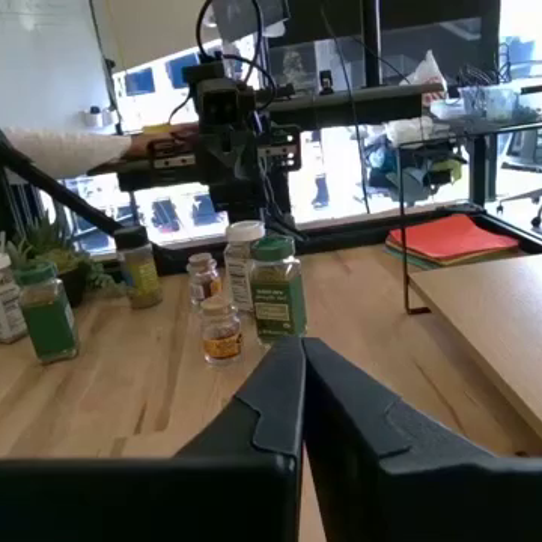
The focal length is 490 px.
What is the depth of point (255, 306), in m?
0.510
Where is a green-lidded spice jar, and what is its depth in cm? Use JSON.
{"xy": [279, 306], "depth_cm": 49.6}
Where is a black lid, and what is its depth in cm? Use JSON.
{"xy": [131, 238], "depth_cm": 65.3}
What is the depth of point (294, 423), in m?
0.068
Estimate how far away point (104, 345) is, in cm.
56.6
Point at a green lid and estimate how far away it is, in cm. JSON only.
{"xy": [271, 249], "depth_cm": 48.8}
